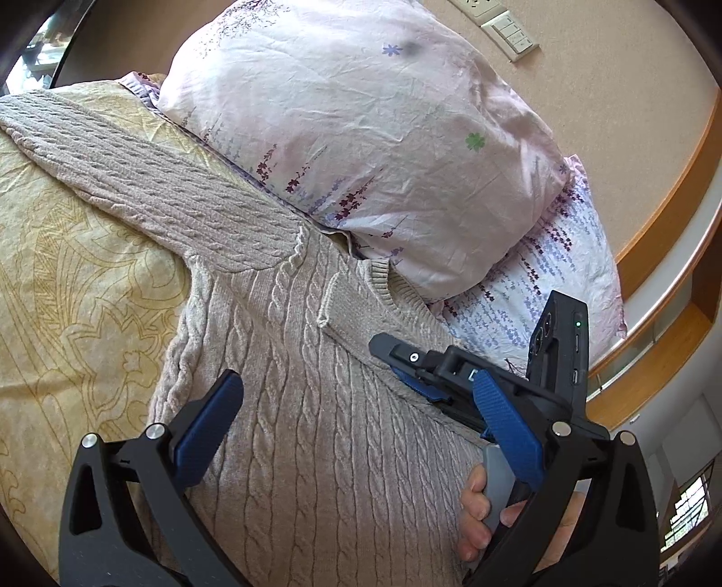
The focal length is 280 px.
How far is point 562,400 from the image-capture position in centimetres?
10.6

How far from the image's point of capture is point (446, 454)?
0.213m

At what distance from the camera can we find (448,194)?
0.286 meters

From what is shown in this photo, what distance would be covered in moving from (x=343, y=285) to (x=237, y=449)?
0.652 ft

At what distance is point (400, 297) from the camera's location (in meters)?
0.376

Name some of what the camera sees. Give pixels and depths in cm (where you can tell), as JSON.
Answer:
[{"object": "bed", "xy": [67, 280]}, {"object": "big pillow", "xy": [383, 149], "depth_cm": 24.9}, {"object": "collar", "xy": [397, 294], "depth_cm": 37.3}, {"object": "sweater", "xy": [315, 452], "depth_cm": 13.3}]

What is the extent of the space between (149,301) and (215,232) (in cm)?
8.2

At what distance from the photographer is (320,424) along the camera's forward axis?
0.148 m

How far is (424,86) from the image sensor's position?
21.6 centimetres

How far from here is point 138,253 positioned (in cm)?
12.3

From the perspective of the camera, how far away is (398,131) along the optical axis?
0.238 meters

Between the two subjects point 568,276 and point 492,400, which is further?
point 568,276

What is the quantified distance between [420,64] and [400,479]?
36.7cm

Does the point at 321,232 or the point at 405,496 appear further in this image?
the point at 321,232

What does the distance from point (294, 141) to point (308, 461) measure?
0.880ft

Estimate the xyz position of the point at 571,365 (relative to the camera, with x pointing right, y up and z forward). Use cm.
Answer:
(12.6, -4.1, 12.5)

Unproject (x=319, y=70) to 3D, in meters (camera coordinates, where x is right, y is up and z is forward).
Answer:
(-0.039, 0.219, 0.203)

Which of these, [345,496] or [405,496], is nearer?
[345,496]
